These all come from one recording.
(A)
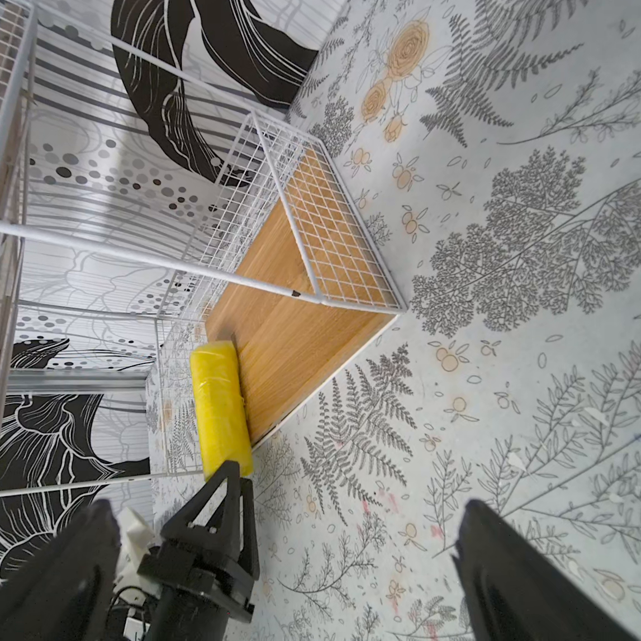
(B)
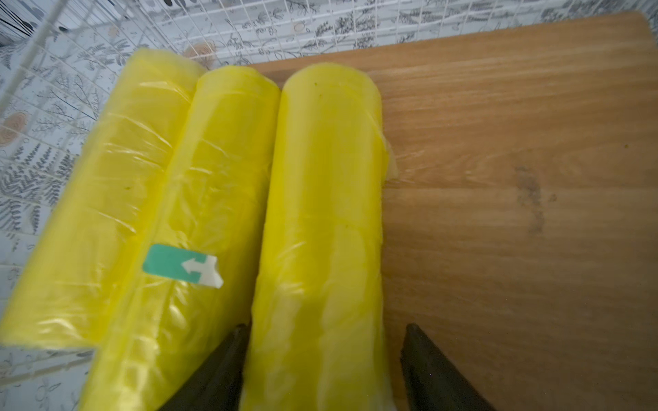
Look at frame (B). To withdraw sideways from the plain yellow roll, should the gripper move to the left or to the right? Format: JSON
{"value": "right"}

